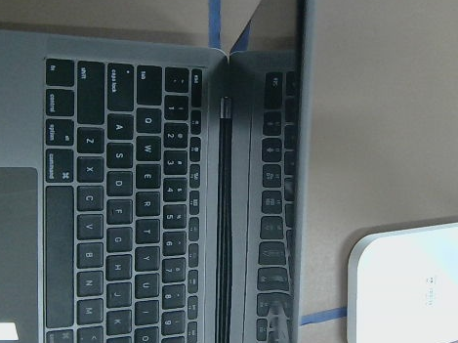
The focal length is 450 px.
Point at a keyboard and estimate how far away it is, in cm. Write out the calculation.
Location: (125, 125)
Opposite edges: (45, 226), (200, 226)
Size in pixels = 200 - 45 = 155 px
Actual size ~ 10.8 cm
Distance = focal length * actual size / size in pixels = 450 * 10.8 / 155 = 31.4 cm
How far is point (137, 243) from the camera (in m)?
0.328
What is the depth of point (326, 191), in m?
0.407
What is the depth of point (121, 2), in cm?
31.9
